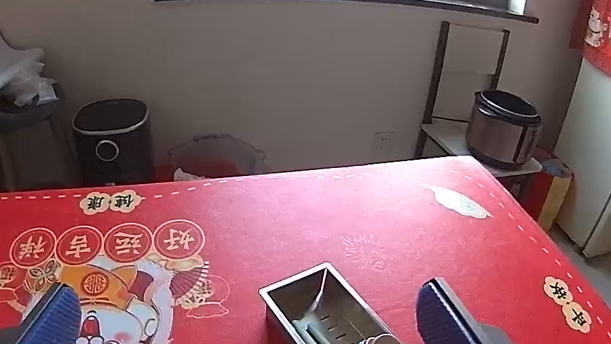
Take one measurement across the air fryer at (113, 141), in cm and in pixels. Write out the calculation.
True size ≈ 23.3 cm
Endpoints: (74, 145), (152, 138)
Apparent size = √((152 - 74)² + (145 - 138)²) = 78 px
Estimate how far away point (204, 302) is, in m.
0.48
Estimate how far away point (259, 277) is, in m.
0.52
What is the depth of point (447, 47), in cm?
142.9
